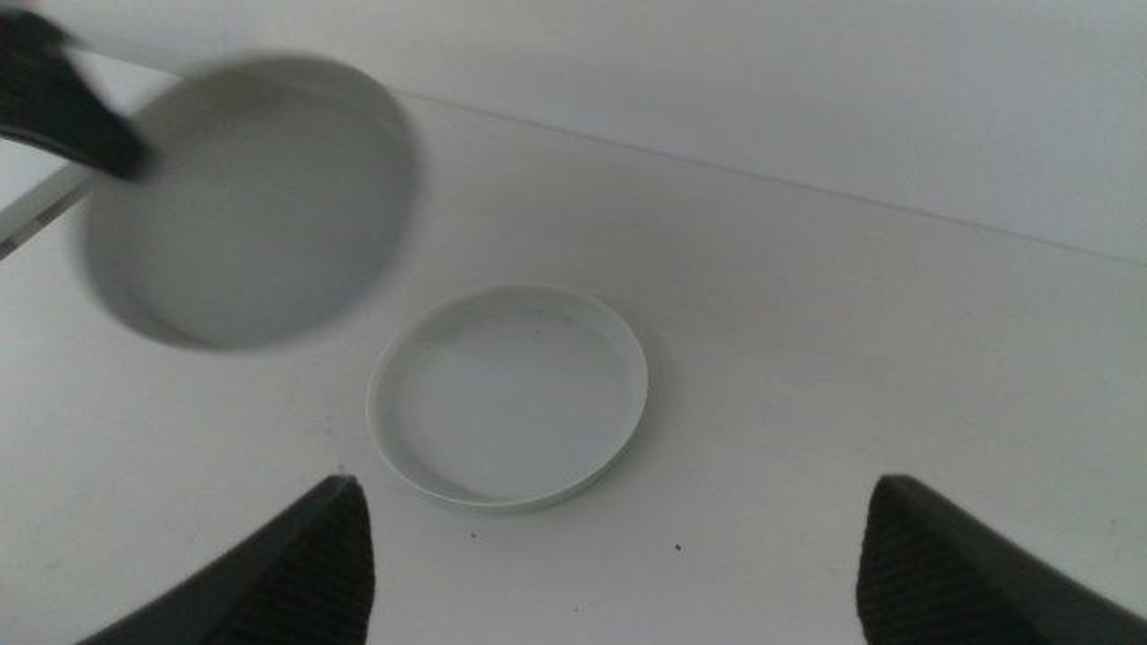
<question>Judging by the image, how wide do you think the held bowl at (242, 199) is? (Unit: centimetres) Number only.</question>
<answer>13.5</answer>
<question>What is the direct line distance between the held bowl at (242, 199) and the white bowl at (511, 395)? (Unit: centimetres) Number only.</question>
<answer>21.3</answer>
